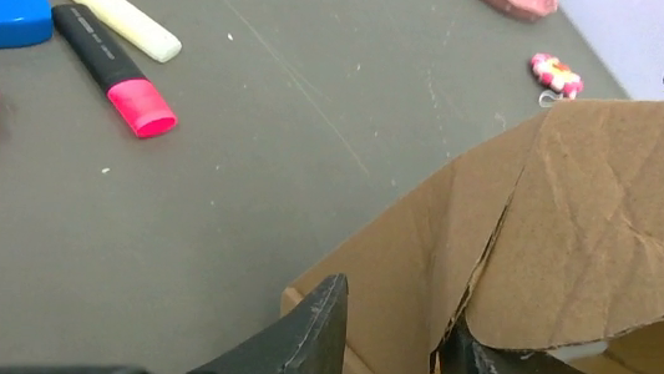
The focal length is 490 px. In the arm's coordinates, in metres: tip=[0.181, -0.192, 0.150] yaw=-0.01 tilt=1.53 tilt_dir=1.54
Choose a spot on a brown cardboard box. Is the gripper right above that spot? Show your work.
Brown cardboard box: at (613, 222)
Going straight down, the gripper lands at: (389, 285)
Error right in the picture ≈ 0.013 m
Error up in the picture ≈ -0.018 m (measured parallel to the ground, though from here the point appears above the landing spot)
Picture right, in the arm's axes = (cos(yaw), sin(yaw)) = (cos(-0.01), sin(-0.01)) = (1.000, -0.010)
Picture up, in the arm's axes = (-sin(yaw), cos(yaw)) = (0.010, 1.000)
Move = error right × picture right + error up × picture up = 0.013 × (1.000, -0.010) + (-0.018) × (0.010, 1.000) = (0.013, -0.018) m
Target = tip + move = (0.181, -0.192) + (0.013, -0.018) = (0.194, -0.210) m
Length of the move = √(0.013² + (-0.018)²) = 0.022 m
Lined up (within 0.02 m)? 0.022 ≥ 0.02, so no
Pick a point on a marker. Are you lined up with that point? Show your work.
Marker: at (132, 94)
Going straight down, the gripper lands at: (389, 285)
Error right in the picture ≈ -0.113 m
Error up in the picture ≈ 0.158 m
Picture right, in the arm's axes = (cos(yaw), sin(yaw)) = (cos(-0.01), sin(-0.01)) = (1.000, -0.010)
Picture up, in the arm's axes = (-sin(yaw), cos(yaw)) = (0.010, 1.000)
Move = error right × picture right + error up × picture up = -0.113 × (1.000, -0.010) + 0.158 × (0.010, 1.000) = (-0.111, 0.159) m
Target = tip + move = (0.181, -0.192) + (-0.111, 0.159) = (0.070, -0.033) m
Length of the move = √((-0.111)² + 0.159²) = 0.194 m
Lined up (within 0.02 m)? 0.194 ≥ 0.02, so no
